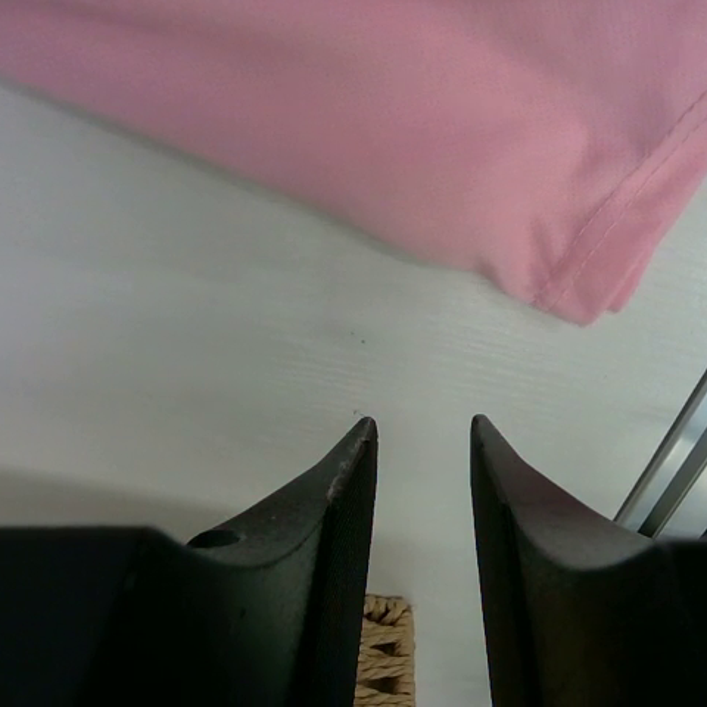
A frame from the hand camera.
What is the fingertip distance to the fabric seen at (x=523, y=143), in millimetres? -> 88 millimetres
